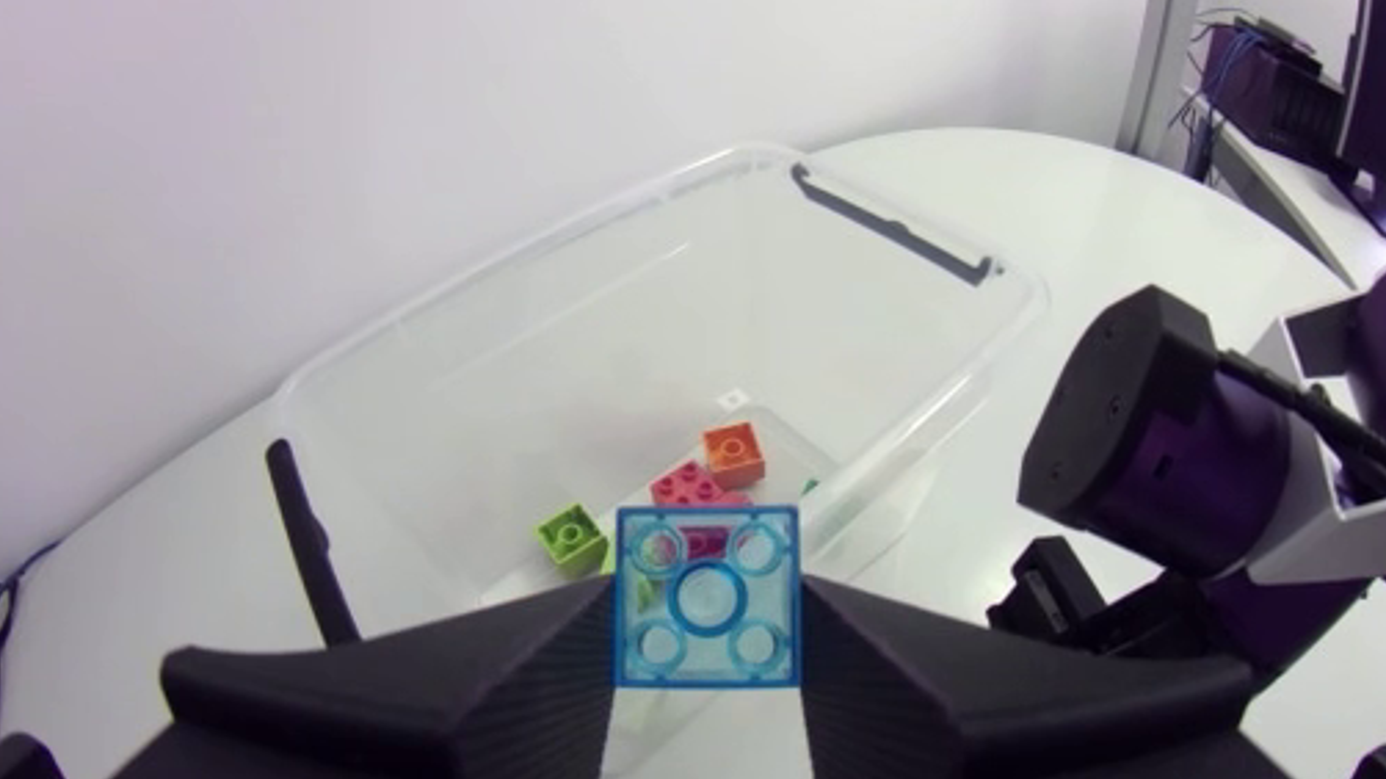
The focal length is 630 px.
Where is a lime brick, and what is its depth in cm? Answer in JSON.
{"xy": [578, 537], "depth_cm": 34.0}
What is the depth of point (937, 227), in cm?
26.5
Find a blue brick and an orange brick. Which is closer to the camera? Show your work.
Blue brick: at (710, 600), depth ≈ 10.3 cm
Orange brick: at (733, 448), depth ≈ 37.7 cm
Comparison: 10.3 < 37.7
Closer: blue brick
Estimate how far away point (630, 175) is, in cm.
58.7
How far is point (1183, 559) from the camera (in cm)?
12.1
